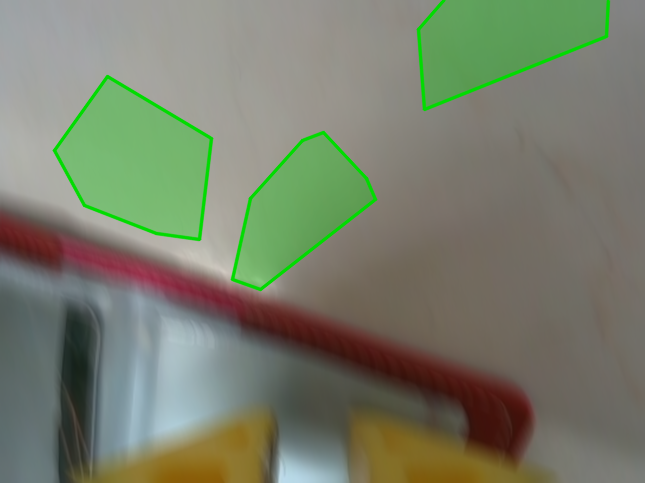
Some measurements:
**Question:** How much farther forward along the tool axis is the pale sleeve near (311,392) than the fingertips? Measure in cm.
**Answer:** 0.5 cm.

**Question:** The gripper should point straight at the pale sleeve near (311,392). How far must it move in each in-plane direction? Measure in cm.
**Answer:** Left: 0.1 cm, up: 0.6 cm.

